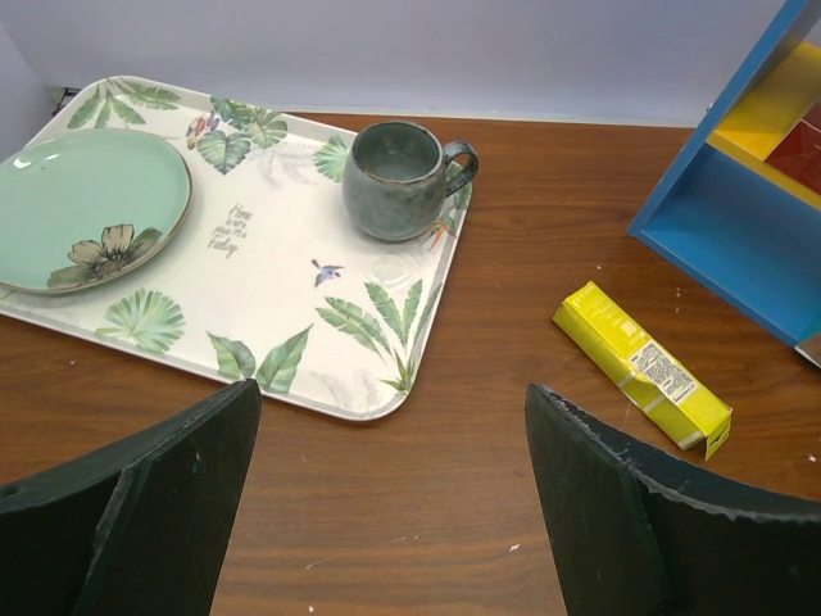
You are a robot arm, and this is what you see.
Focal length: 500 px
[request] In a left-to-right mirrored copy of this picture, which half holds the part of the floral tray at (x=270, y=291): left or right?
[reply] Right.
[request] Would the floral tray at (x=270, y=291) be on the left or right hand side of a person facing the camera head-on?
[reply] Right.
